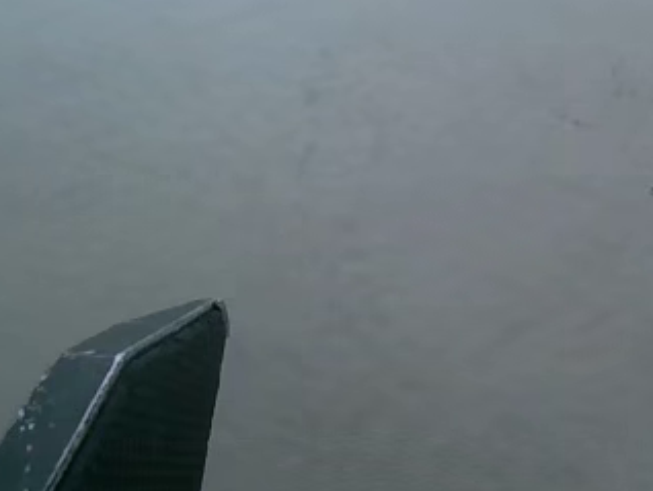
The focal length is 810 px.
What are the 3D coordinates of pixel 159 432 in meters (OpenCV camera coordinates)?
(-0.016, 0.018, 0.081)

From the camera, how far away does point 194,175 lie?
15.3cm

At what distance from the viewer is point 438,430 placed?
0.118m

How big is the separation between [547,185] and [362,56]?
5.2 centimetres

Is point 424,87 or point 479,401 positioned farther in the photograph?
point 424,87

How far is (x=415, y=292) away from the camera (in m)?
0.135

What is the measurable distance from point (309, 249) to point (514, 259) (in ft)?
0.117

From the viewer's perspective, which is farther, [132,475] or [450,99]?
[450,99]

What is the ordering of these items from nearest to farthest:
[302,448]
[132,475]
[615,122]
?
[132,475], [302,448], [615,122]

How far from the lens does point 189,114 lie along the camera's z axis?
16.5 centimetres

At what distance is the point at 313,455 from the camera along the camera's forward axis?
11.5cm

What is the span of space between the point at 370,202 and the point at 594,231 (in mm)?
41

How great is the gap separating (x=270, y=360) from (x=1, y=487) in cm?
6.4

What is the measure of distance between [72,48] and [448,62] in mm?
79

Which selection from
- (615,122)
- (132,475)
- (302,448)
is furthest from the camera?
(615,122)

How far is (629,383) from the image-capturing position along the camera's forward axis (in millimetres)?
121

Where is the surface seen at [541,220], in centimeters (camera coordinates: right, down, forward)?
(3.9, -0.5, 14.5)

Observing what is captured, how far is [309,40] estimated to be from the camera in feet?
0.595

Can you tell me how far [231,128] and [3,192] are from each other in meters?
0.042

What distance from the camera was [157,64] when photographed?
6.89 inches

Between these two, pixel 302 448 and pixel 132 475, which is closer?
pixel 132 475

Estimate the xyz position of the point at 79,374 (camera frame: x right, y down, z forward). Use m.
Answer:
(-0.022, 0.012, 0.075)

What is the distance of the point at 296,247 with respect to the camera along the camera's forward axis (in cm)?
14.2
